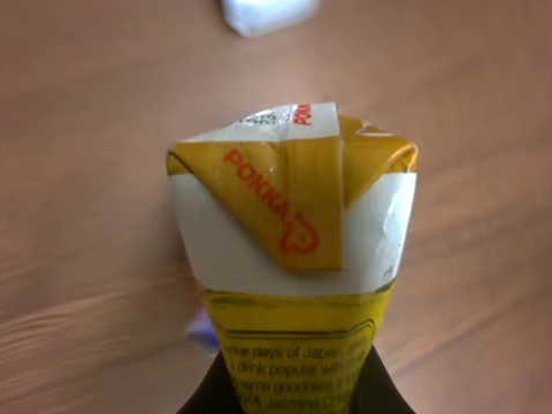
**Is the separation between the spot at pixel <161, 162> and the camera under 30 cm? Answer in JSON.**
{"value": false}

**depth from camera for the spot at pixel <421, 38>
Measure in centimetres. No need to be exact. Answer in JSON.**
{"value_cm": 42}

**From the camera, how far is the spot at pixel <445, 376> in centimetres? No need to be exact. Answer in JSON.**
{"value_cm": 42}

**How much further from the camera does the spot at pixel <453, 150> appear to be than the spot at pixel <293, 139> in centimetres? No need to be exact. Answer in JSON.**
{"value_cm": 37}

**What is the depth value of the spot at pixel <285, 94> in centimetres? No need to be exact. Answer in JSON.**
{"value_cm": 40}

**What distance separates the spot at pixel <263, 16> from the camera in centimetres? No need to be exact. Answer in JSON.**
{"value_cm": 37}

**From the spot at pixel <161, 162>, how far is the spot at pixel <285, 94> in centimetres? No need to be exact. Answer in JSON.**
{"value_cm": 15}

